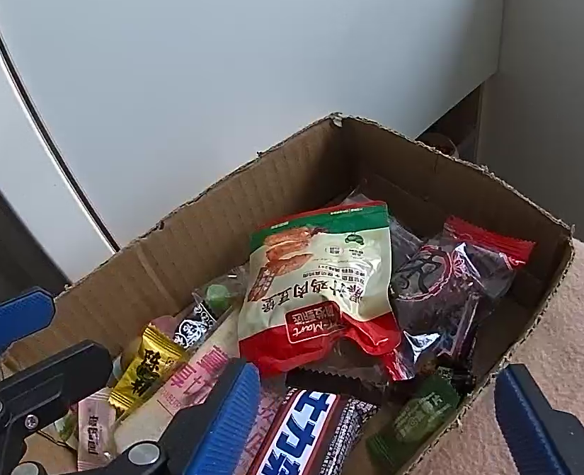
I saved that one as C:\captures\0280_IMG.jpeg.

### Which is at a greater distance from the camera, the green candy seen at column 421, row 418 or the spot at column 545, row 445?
The green candy seen at column 421, row 418.

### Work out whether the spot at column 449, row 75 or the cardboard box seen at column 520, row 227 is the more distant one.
The spot at column 449, row 75.

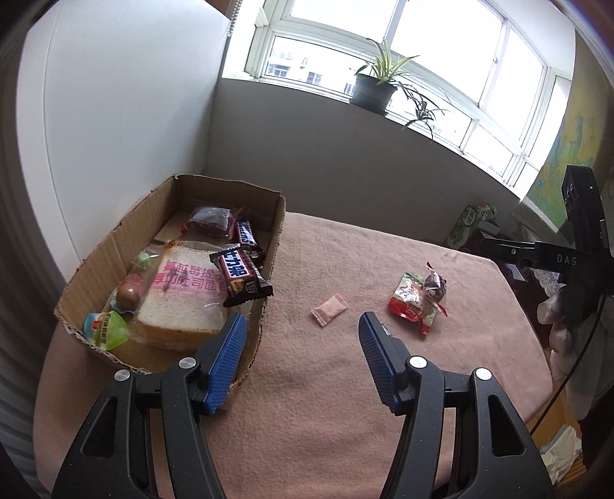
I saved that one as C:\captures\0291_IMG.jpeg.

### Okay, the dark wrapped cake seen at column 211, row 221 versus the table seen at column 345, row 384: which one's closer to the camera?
The table.

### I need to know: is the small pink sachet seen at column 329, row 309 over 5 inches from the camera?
Yep.

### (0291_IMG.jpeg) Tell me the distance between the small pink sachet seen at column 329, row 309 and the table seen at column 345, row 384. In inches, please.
About 3.6 inches.

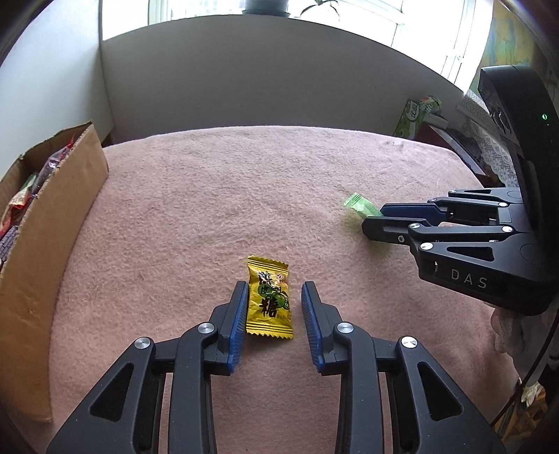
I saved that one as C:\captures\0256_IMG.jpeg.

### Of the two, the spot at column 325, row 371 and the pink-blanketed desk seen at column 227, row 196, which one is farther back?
The pink-blanketed desk seen at column 227, row 196.

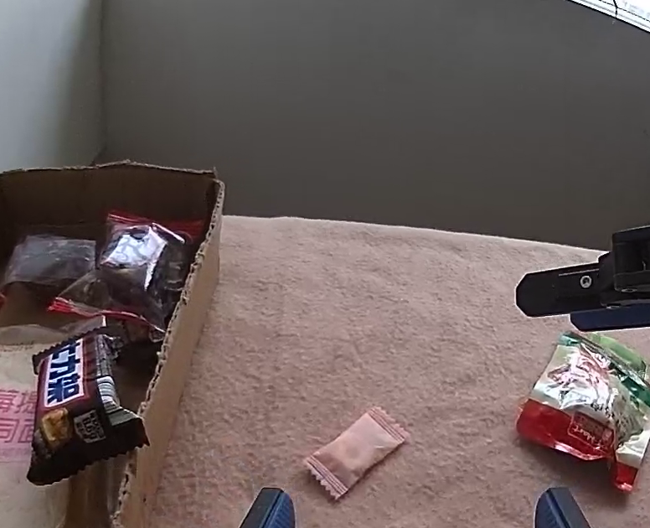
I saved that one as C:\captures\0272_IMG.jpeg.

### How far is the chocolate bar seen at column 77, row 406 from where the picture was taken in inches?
About 5.3 inches.

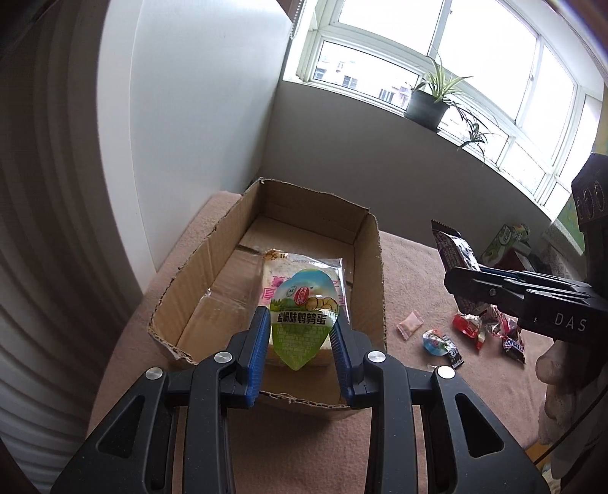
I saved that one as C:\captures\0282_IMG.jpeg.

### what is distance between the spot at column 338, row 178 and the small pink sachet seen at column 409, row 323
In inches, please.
About 24.9 inches.

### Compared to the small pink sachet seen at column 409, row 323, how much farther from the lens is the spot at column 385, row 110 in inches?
About 13.8 inches.

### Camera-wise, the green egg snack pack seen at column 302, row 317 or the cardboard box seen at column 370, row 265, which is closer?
The green egg snack pack.

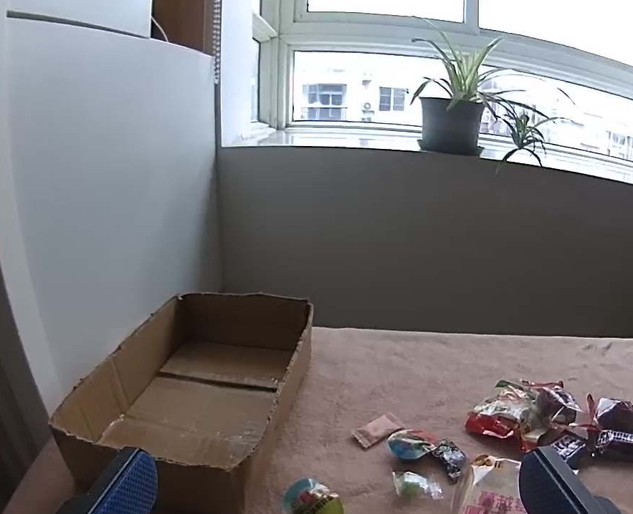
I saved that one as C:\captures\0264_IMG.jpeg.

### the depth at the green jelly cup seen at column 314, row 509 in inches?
About 10.6 inches.

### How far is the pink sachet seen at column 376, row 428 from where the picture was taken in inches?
About 14.7 inches.

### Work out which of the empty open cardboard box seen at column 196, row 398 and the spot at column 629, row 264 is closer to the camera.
The empty open cardboard box seen at column 196, row 398.

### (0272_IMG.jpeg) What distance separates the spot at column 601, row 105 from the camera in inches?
About 29.8 inches.

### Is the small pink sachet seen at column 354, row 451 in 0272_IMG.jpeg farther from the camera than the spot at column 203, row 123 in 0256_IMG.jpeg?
Nope.

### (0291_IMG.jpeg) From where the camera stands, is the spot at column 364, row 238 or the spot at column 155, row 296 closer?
The spot at column 155, row 296.

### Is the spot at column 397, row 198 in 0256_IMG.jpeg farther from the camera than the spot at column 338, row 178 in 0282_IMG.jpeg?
Nope.

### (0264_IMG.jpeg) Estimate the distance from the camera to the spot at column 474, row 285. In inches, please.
About 38.5 inches.

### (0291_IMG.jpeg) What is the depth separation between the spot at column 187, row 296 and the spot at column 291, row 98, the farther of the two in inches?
About 17.0 inches.

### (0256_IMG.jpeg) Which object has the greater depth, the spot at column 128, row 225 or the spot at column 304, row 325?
The spot at column 128, row 225.

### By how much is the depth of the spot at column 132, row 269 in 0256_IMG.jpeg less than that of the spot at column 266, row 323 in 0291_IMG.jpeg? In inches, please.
4.4 inches.

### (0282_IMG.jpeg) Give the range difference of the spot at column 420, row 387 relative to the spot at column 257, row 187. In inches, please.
About -9.8 inches.

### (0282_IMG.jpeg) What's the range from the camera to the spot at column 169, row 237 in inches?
About 10.4 inches.

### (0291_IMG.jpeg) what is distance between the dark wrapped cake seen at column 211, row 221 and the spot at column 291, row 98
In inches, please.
About 22.3 inches.

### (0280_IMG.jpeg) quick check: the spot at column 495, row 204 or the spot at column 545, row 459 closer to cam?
The spot at column 545, row 459.

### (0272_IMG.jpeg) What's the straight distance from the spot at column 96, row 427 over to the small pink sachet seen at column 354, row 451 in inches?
About 4.7 inches.

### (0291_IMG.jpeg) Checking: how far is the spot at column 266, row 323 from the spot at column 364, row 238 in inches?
About 9.5 inches.

